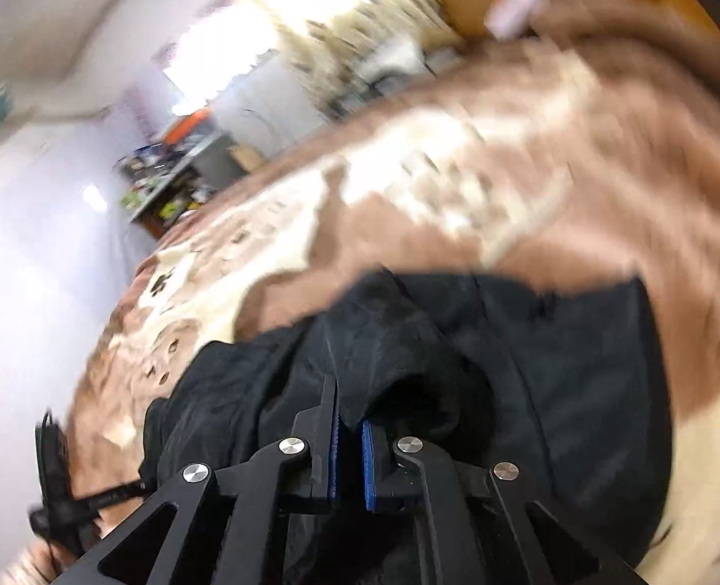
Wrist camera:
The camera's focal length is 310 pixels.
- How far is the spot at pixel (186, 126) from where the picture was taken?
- 1459 millimeters.
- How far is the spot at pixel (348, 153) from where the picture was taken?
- 684 millimeters.
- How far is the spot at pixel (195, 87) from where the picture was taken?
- 1431 millimeters.
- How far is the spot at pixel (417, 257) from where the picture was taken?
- 334 millimeters.
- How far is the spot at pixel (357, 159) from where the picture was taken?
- 630 millimeters.
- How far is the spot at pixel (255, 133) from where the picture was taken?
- 1673 millimeters.
